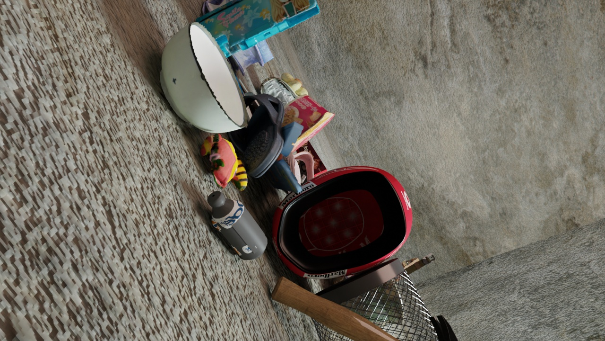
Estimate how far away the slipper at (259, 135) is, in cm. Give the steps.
Opposite edges: (256, 94), (256, 178)
Real span across the line of sight ≈ 14.4 cm
Span in the image = 178 - 94 = 84 px
Focal length ≈ 430 px
Depth = focal length * real span / span in the image = 430 * 14.4 / 84 = 73.7 cm
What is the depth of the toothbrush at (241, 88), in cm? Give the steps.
Opposite edges: (230, 58), (247, 125)
Real span across the line of sight ≈ 14.4 cm
Span in the image = sqrt((247 - 230)^2 + (125 - 58)^2) = 69 px
Depth = focal length * real span / span in the image = 430 * 14.4 / 69 = 89.7 cm
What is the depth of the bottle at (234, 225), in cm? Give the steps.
Opposite edges: (210, 194), (261, 255)
Real span across the line of sight ≈ 10.2 cm
Span in the image = sqrt((261 - 210)^2 + (255 - 194)^2) = 80 px
Depth = focal length * real span / span in the image = 430 * 10.2 / 80 = 54.8 cm
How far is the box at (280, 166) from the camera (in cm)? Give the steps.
Opposite edges: (291, 122), (290, 192)
Real span across the line of sight ≈ 12.4 cm
Span in the image = sqrt((291 - 290)^2 + (192 - 122)^2) = 70 px
Depth = focal length * real span / span in the image = 430 * 12.4 / 70 = 76.2 cm
